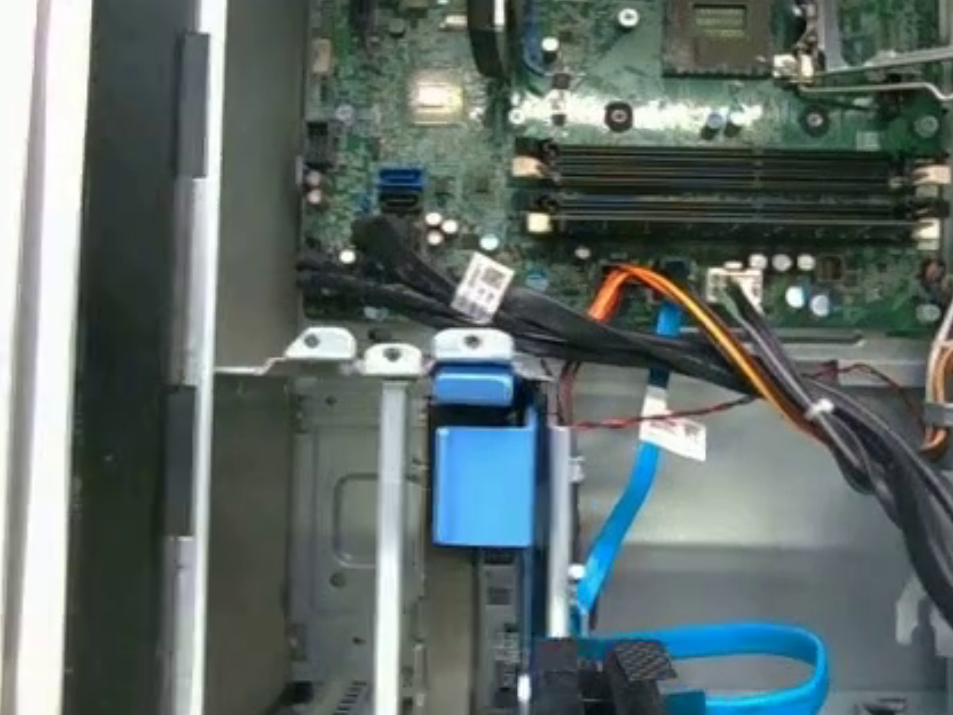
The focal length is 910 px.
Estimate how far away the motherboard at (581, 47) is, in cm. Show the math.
Real span ≈ 23.2 cm
Opposite edges: (309, 44), (930, 53)
Apparent span = √((930 − 309)² + (53 − 44)²) = 621 px
Distance from the camera = focal length × real span ÷ apparent span = 910 × 23.2 ÷ 621 = 34.0 cm
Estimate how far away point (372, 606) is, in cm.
35.1
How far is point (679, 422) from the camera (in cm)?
29.9
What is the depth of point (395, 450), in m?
0.205
